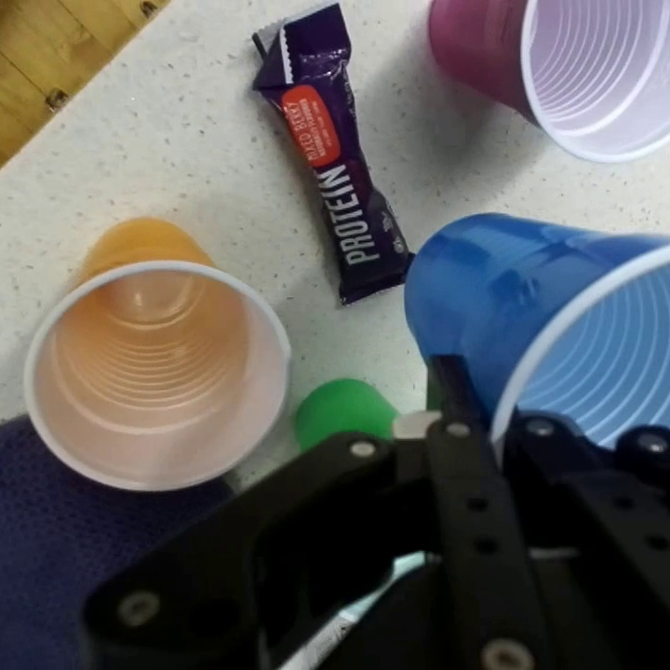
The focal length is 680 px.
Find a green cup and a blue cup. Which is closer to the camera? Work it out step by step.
Green cup: at (342, 408), depth ≈ 36.7 cm
Blue cup: at (480, 279), depth ≈ 17.2 cm
Comparison: 17.2 < 36.7
Closer to the camera: blue cup
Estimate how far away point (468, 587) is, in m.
0.081
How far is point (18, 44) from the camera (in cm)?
105.1
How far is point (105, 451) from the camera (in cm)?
25.7
